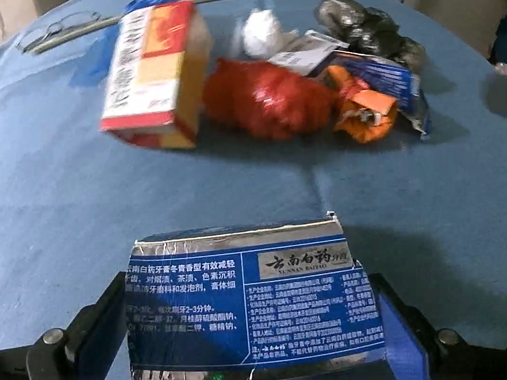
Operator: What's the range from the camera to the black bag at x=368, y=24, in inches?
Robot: roughly 9.0 inches
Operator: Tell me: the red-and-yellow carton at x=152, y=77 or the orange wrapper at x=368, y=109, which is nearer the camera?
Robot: the red-and-yellow carton
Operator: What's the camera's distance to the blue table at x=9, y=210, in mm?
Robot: roughly 151 millimeters
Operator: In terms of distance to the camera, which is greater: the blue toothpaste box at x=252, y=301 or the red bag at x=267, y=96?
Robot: the red bag
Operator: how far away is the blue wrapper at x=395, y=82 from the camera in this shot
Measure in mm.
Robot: roughly 175 millimeters
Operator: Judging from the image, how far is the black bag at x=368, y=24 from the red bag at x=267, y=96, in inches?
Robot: roughly 6.6 inches
